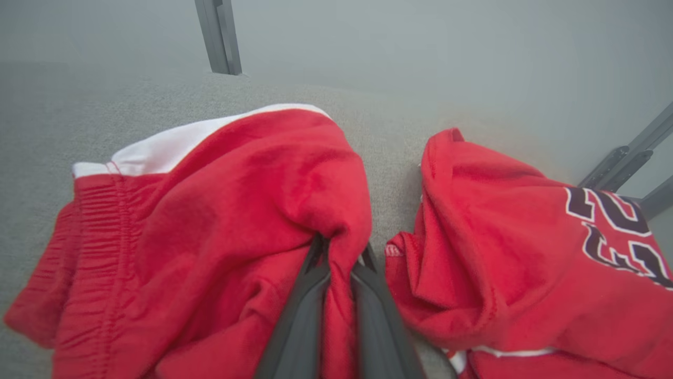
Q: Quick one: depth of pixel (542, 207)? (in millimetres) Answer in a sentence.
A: Pixel (542, 207) is at a depth of 175 mm.
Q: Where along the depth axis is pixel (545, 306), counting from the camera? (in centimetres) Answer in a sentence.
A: Along the camera's viewing axis, pixel (545, 306) is 12.1 cm out.
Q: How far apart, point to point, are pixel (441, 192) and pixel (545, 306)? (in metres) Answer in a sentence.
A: The estimated distance from pixel (545, 306) to pixel (441, 192) is 0.077 m.
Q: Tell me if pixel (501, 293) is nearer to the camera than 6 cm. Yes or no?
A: No
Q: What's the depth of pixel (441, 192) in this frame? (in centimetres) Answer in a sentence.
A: Pixel (441, 192) appears at a camera distance of 15.9 cm.
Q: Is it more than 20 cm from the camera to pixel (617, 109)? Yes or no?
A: Yes
